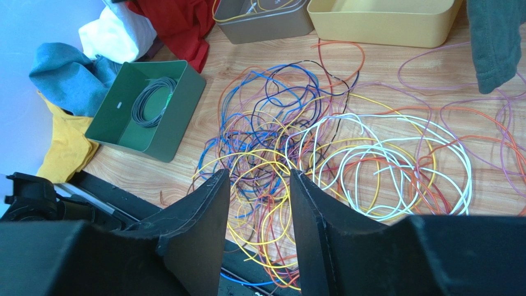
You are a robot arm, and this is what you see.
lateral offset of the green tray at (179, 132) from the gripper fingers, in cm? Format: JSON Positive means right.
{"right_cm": -14.5}
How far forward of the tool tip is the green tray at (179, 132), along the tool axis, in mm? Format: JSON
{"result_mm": 242}
